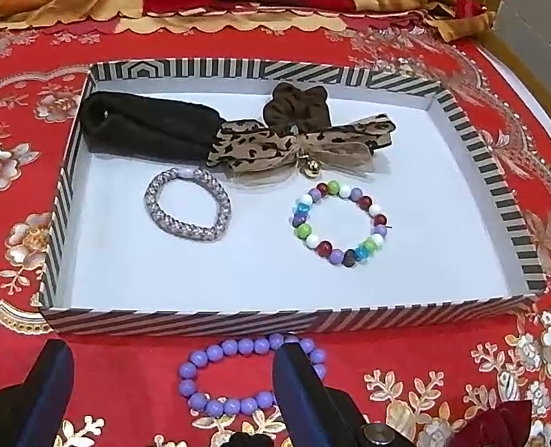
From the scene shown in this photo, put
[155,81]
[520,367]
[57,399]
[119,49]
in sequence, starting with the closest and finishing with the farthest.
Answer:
1. [57,399]
2. [520,367]
3. [155,81]
4. [119,49]

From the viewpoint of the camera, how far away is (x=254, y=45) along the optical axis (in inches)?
17.19

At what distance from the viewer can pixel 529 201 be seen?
371 millimetres

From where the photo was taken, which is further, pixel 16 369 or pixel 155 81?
pixel 155 81

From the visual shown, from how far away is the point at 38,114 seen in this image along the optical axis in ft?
1.073

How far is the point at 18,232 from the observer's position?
255mm

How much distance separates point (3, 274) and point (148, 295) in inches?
3.96

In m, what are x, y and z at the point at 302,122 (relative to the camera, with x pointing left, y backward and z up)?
(-0.023, -0.326, 0.078)

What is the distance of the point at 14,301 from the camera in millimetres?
225

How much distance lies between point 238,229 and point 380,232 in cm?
10.1

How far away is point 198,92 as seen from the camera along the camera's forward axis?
1.188 ft

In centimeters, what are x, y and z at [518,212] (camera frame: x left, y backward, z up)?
(-19.6, -29.9, 1.1)

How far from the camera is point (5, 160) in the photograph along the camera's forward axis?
0.951 ft

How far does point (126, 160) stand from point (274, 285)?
0.481 feet

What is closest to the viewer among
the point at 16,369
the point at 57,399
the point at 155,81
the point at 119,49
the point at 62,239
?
the point at 57,399

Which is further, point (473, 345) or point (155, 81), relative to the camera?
point (155, 81)

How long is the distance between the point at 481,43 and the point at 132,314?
63.4 centimetres

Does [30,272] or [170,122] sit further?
[170,122]

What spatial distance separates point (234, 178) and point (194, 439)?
18.3 cm

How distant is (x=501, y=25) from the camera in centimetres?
82.0

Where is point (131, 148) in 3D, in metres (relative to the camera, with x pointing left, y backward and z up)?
(0.104, -0.298, 0.057)

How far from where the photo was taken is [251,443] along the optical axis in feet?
0.651

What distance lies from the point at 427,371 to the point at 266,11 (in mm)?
434
